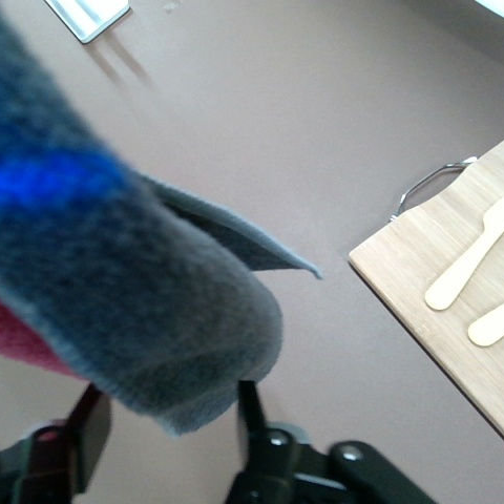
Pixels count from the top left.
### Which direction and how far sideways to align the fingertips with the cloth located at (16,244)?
left 1.1 inches

